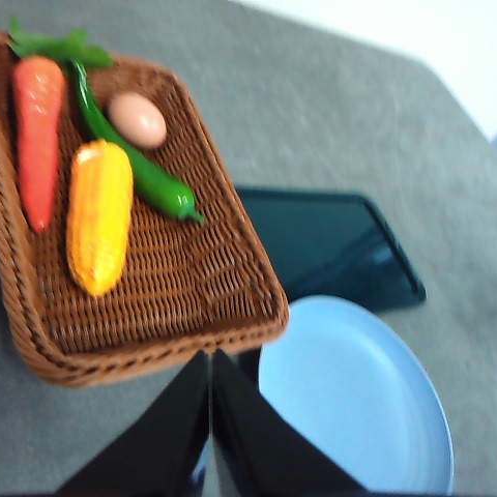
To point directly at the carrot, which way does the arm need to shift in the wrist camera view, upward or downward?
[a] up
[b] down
[a]
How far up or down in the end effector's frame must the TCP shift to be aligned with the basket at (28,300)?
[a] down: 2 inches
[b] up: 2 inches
[a]
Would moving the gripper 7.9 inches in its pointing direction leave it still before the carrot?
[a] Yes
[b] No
[a]
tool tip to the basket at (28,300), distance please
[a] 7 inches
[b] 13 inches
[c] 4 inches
[a]
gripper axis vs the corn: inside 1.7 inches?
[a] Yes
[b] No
[b]
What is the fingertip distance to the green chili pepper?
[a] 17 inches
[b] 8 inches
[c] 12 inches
[c]
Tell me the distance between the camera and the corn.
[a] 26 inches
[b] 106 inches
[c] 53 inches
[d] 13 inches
[d]
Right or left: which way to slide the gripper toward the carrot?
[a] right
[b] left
[b]
